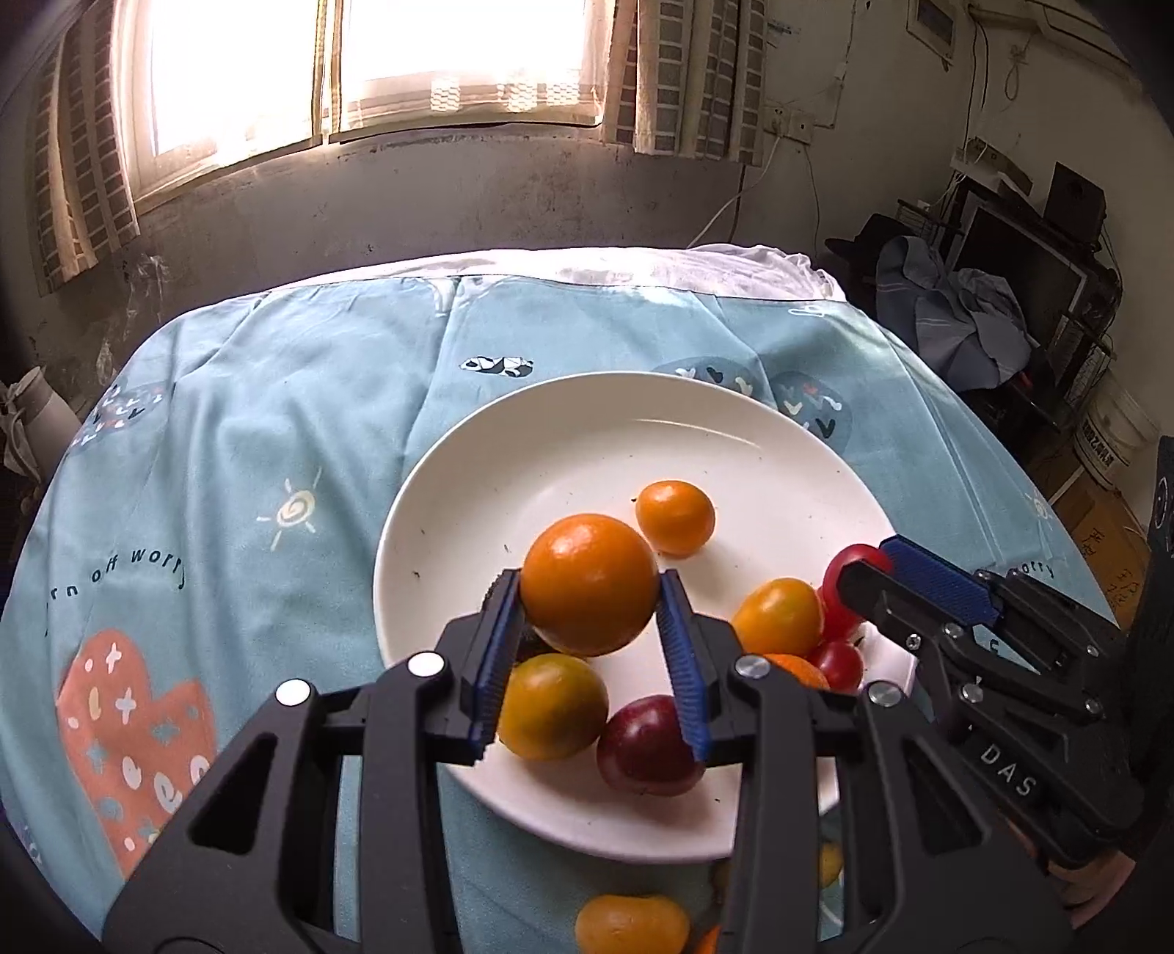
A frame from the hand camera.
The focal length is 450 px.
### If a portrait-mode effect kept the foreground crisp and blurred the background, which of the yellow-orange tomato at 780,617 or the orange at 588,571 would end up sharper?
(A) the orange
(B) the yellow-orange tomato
(A) the orange

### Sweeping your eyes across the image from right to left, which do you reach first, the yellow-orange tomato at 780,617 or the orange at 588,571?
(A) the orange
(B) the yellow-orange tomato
(B) the yellow-orange tomato

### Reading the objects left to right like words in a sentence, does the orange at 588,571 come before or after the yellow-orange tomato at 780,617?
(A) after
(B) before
(B) before

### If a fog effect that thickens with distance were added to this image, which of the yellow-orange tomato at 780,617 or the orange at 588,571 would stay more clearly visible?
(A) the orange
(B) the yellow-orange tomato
(A) the orange

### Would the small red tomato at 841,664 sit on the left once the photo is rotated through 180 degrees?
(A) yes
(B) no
(A) yes

